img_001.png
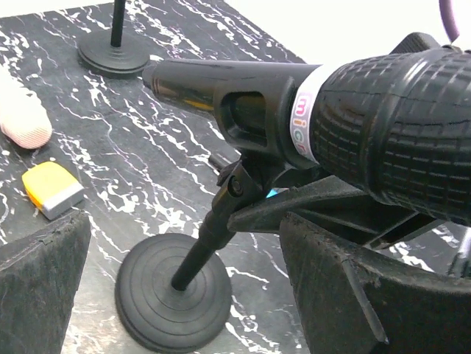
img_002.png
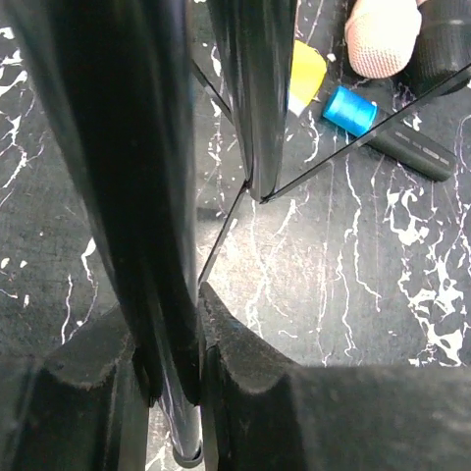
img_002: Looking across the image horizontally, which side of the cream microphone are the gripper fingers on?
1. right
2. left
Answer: 2
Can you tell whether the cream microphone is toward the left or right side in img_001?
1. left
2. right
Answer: 1
